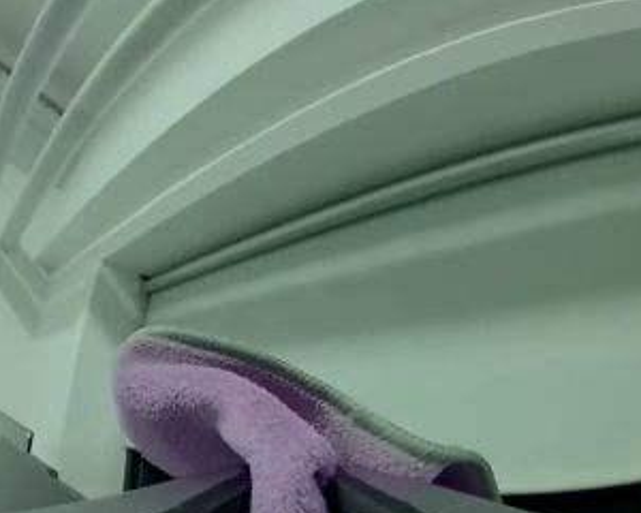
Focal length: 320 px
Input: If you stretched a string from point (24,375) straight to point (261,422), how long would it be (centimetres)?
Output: The distance is about 192.7 cm.
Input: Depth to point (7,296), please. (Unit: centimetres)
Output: 126.9 cm from the camera.
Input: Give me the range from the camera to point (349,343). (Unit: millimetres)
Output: 633 mm from the camera.
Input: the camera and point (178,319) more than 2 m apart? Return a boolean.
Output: false
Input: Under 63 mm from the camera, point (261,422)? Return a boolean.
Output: false
